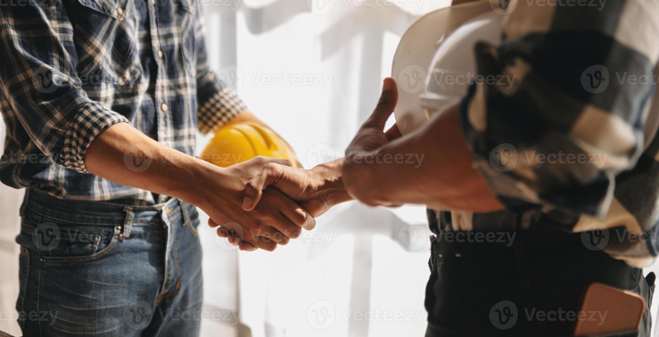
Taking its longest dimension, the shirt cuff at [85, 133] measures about 121 mm.
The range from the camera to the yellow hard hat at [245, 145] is 1243 mm.
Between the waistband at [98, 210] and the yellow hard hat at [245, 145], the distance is 309 mm.
